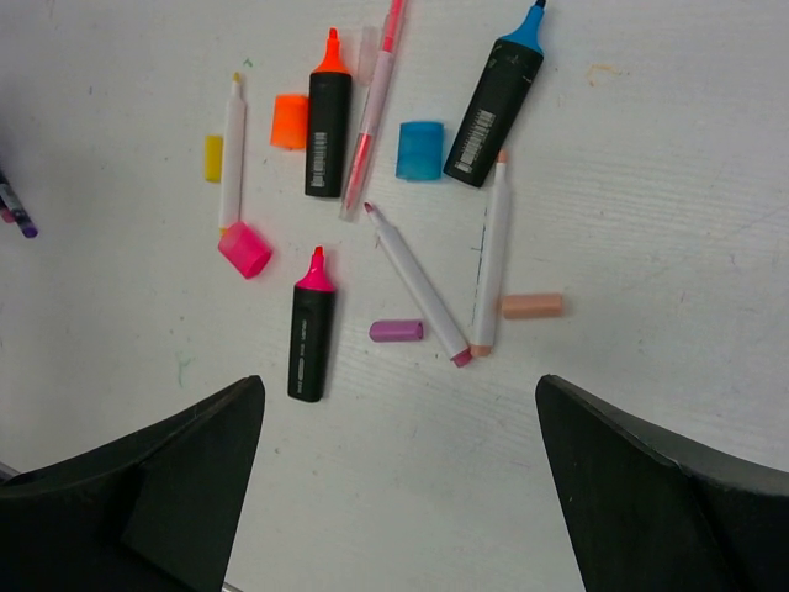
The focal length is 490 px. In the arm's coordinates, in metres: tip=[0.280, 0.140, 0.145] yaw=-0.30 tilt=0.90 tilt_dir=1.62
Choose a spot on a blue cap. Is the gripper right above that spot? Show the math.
Blue cap: pixel (421, 153)
Where the gripper would land: (494, 326)
Error right in the picture ≈ -0.041 m
Error up in the picture ≈ 0.096 m
Picture right, in the arm's axes = (cos(yaw), sin(yaw)) = (cos(-0.30), sin(-0.30)) = (0.955, -0.296)
Picture up, in the arm's axes = (-sin(yaw), cos(yaw)) = (0.296, 0.955)
Move = error right × picture right + error up × picture up = -0.041 × (0.955, -0.296) + 0.096 × (0.296, 0.955) = (-0.011, 0.104) m
New position = tip + move = (0.280, 0.140) + (-0.011, 0.104) = (0.269, 0.244) m
Length of the move = √((-0.011)² + 0.104²) = 0.105 m
Lined up (within 0.02 m)? 0.105 ≥ 0.02, so no
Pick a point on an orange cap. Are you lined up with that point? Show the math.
Orange cap: pixel (291, 107)
Where the gripper would land: (494, 326)
Error right in the picture ≈ -0.127 m
Error up in the picture ≈ 0.132 m
Picture right, in the arm's axes = (cos(yaw), sin(yaw)) = (cos(-0.30), sin(-0.30)) = (0.955, -0.296)
Picture up, in the arm's axes = (-sin(yaw), cos(yaw)) = (0.296, 0.955)
Move = error right × picture right + error up × picture up = -0.127 × (0.955, -0.296) + 0.132 × (0.296, 0.955) = (-0.082, 0.164) m
New position = tip + move = (0.280, 0.140) + (-0.082, 0.164) = (0.198, 0.304) m
Length of the move = √((-0.082)² + 0.164²) = 0.183 m
Lined up (within 0.02 m)? 0.183 ≥ 0.02, so no
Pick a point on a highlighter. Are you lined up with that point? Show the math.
Highlighter: pixel (515, 58)
Where the gripper would land: (494, 326)
Error right in the picture ≈ 0.013 m
Error up in the picture ≈ 0.138 m
Picture right, in the arm's axes = (cos(yaw), sin(yaw)) = (cos(-0.30), sin(-0.30)) = (0.955, -0.296)
Picture up, in the arm's axes = (-sin(yaw), cos(yaw)) = (0.296, 0.955)
Move = error right × picture right + error up × picture up = 0.013 × (0.955, -0.296) + 0.138 × (0.296, 0.955) = (0.053, 0.128) m
New position = tip + move = (0.280, 0.140) + (0.053, 0.128) = (0.333, 0.268) m
Length of the move = √(0.053² + 0.128²) = 0.139 m
Lined up (within 0.02 m)? 0.139 ≥ 0.02, so no
